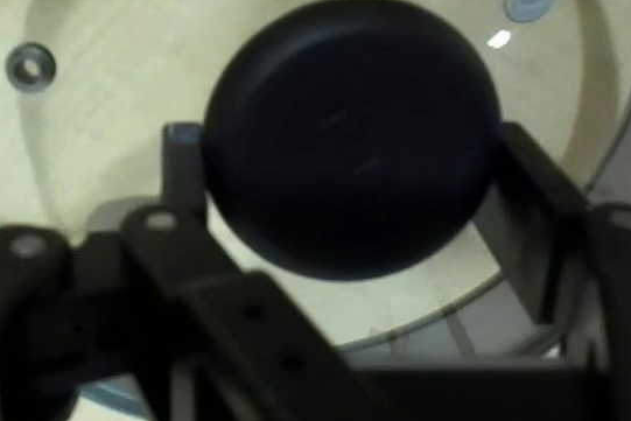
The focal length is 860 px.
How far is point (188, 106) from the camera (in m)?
0.321
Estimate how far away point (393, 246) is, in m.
0.157
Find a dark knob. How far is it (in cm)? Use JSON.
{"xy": [355, 114], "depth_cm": 14.9}
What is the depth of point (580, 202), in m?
0.133
